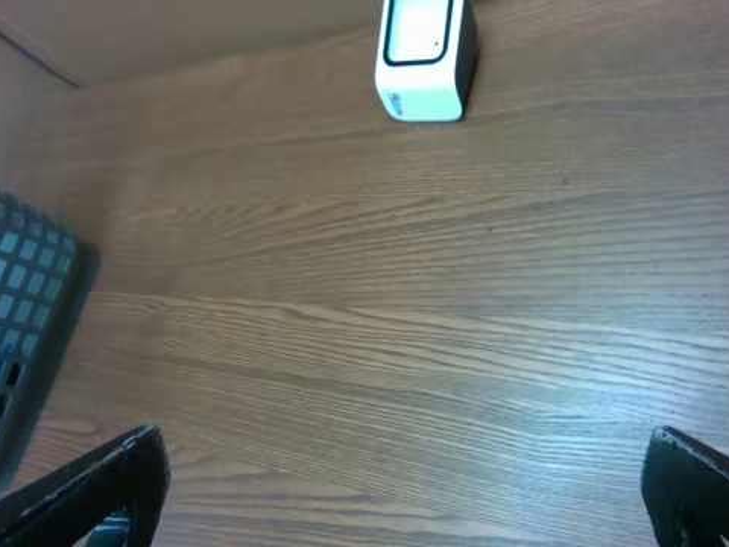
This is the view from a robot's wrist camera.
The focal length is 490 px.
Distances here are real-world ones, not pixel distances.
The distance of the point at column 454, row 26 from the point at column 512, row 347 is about 306 millimetres.
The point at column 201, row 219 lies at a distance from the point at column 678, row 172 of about 538 millimetres.
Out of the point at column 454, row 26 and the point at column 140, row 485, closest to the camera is the point at column 140, row 485.
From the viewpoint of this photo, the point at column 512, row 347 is 408 millimetres away.
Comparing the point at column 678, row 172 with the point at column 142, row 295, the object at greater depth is the point at column 142, row 295.
